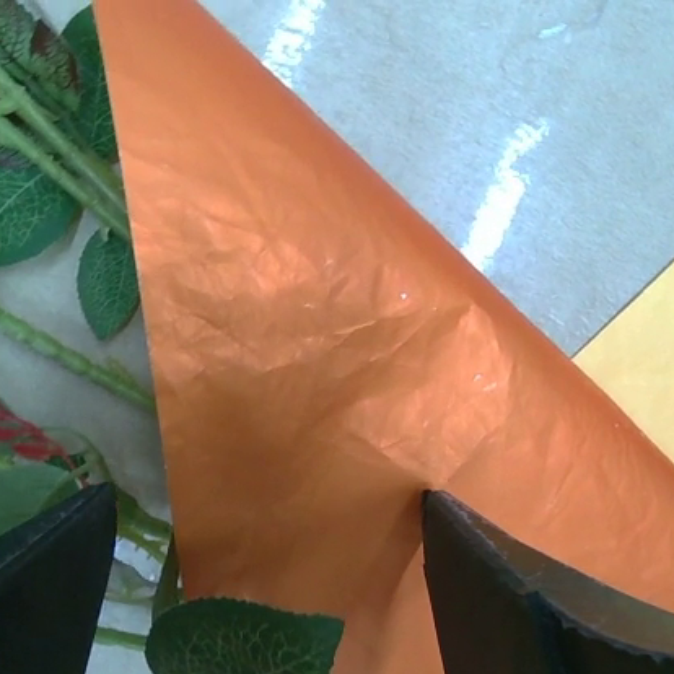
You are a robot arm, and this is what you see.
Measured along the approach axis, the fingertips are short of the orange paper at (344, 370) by 1.4 centimeters.
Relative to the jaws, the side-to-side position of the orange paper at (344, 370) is 1.7 centimeters right.
